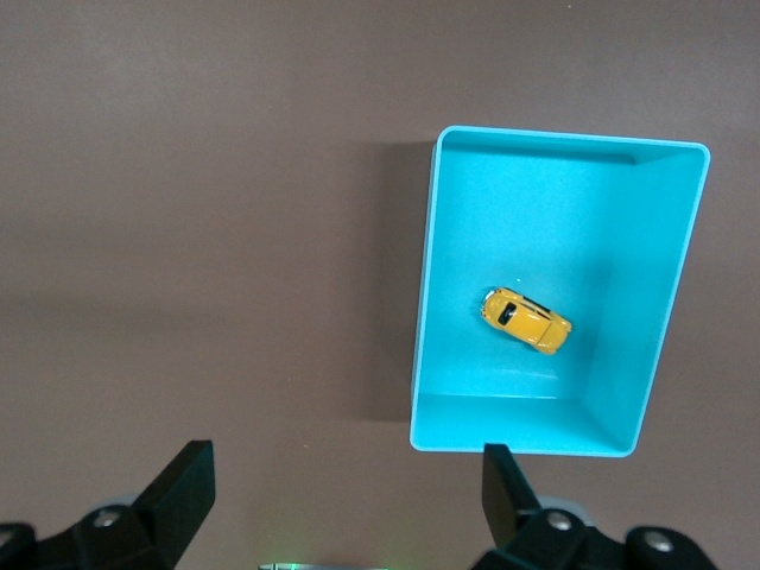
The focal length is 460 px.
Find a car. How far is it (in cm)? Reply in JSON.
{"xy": [525, 321], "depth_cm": 50.4}
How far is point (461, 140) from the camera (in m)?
0.459
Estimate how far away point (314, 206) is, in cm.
50.0
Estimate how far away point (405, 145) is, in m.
0.485
